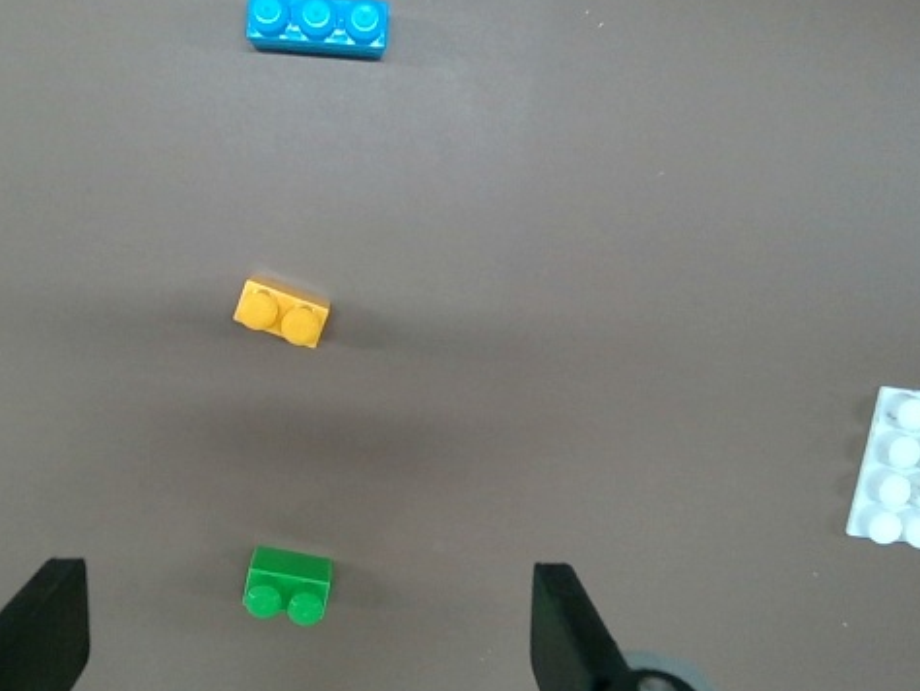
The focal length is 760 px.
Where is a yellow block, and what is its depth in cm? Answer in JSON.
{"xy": [274, 309], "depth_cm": 52.7}
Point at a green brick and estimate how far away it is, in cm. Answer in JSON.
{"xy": [288, 581], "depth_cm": 56.8}
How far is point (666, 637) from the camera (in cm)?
62.5
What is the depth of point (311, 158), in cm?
55.8
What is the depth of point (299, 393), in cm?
58.4
